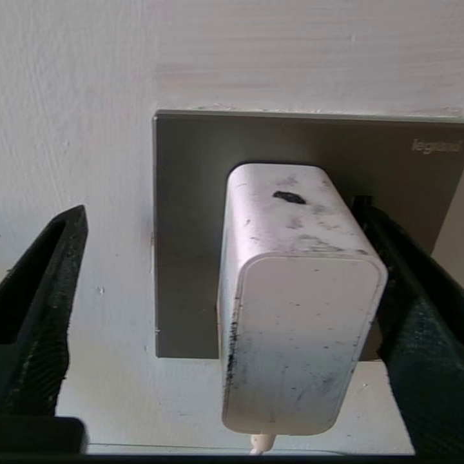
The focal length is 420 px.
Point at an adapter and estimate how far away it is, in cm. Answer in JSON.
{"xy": [296, 289], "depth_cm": 8.6}
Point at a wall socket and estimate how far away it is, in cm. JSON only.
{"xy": [188, 193], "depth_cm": 12.3}
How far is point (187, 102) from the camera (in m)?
0.12
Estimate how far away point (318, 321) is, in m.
0.09
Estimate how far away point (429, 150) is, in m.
0.12
